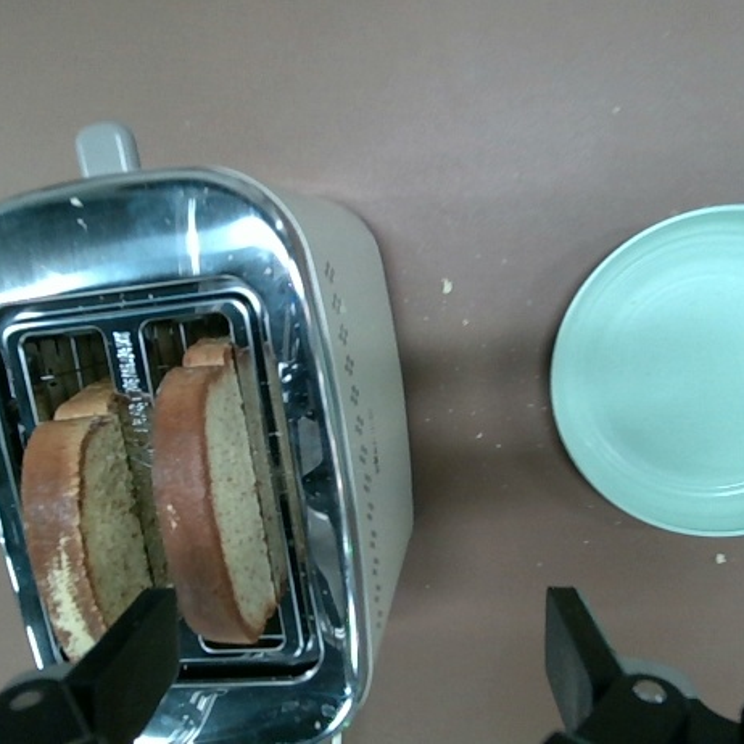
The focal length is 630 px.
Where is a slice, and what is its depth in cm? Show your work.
Pixel: (84, 538)
Endpoints: (27, 547), (139, 525)
Size in pixels = √((139 − 27)² + (547 − 525)²) = 114 px
Physical size ≈ 4.0 cm
Depth = focal length × physical size / size in pixels = 630 × 4.0 / 114 = 22.1 cm
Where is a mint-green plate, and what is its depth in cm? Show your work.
Pixel: (731, 356)
Endpoints: (730, 206), (730, 533)
Size in pixels = 533 − 206 = 327 px
Physical size ≈ 19.9 cm
Depth = focal length × physical size / size in pixels = 630 × 19.9 / 327 = 38.3 cm
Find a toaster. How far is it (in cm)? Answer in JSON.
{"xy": [92, 277], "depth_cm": 23.4}
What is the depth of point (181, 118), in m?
0.403
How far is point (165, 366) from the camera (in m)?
0.248
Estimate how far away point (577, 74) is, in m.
0.368
